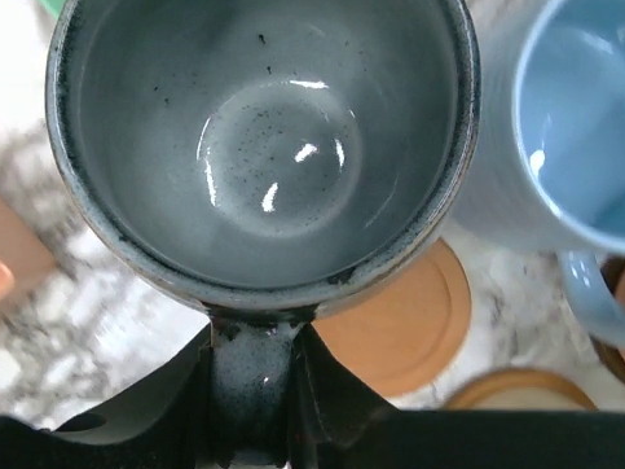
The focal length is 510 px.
<question>camera to pixel x=227, y=201 distance pls
Answer in centimetres.</question>
<answer>13.5 centimeters</answer>
<question>distance from camera to pixel x=122, y=145 (centimetres)?</question>
<answer>11.9 centimeters</answer>
<question>How much distance separates the camera from pixel x=233, y=398 (centimetres)?</question>
<answer>8.4 centimeters</answer>
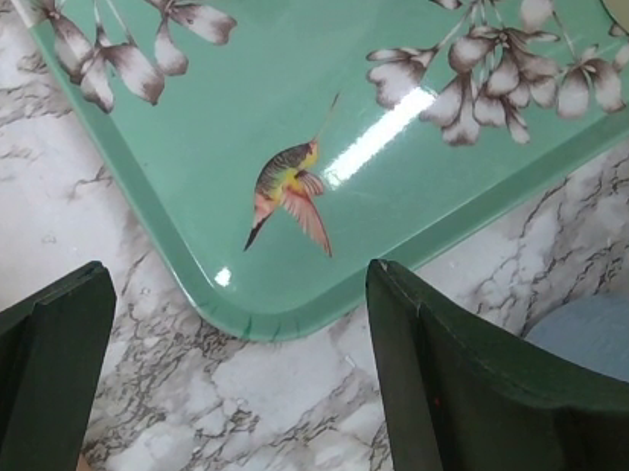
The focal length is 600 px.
<question>camera to pixel x=559, y=32 distance pls
Answer in centimetres.</question>
<answer>29.3 centimeters</answer>
<question>distance from camera to pixel x=555, y=78 (centimetres)?</question>
<answer>29.1 centimeters</answer>
<question>How much distance separates the camera from pixel x=613, y=54 (centimetres)?</question>
<answer>29.5 centimeters</answer>
